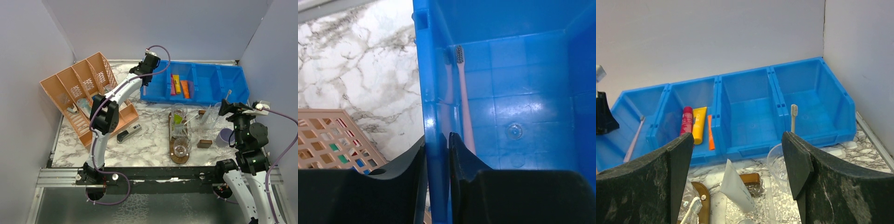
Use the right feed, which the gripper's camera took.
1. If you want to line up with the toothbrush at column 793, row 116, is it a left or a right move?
Right, I think.
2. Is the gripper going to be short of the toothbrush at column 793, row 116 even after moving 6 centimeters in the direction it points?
Yes.
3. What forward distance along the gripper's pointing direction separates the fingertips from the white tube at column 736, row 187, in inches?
The white tube at column 736, row 187 is 0.5 inches ahead.
